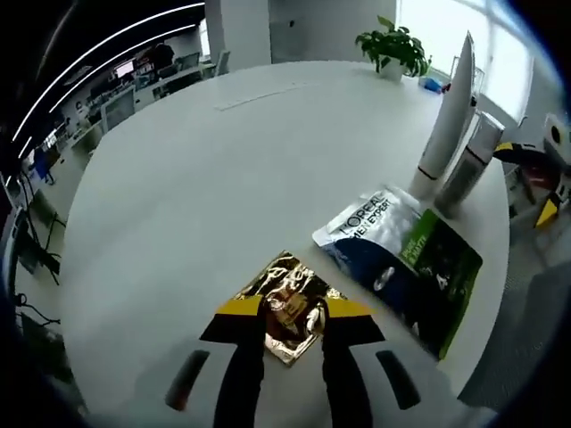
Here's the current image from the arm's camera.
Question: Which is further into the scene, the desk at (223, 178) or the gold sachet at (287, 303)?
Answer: The desk, I'd say.

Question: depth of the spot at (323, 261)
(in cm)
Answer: 14.5 cm.

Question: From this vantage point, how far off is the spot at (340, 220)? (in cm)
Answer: It's roughly 16.6 cm from the lens.

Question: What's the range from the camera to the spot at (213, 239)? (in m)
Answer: Approximately 0.161 m.

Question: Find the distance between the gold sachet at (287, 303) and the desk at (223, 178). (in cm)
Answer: Best guess: 15.9 cm.

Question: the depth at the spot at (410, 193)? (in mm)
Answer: Approximately 188 mm.

